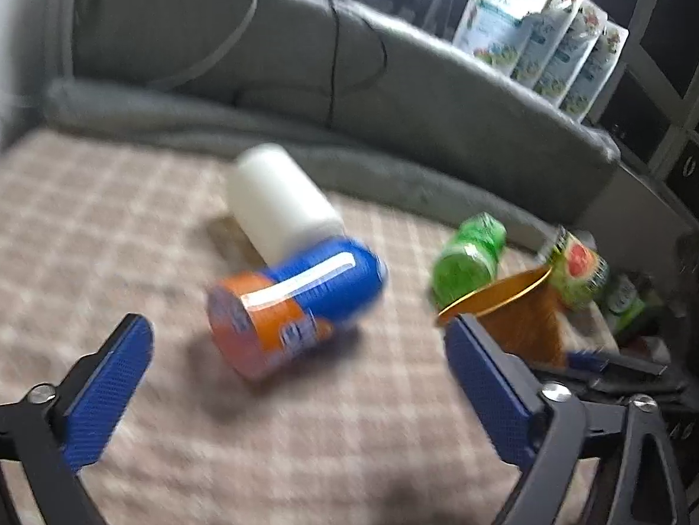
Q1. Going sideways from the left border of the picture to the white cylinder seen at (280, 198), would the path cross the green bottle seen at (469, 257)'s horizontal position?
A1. No

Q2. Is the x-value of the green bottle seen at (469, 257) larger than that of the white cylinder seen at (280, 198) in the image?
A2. Yes

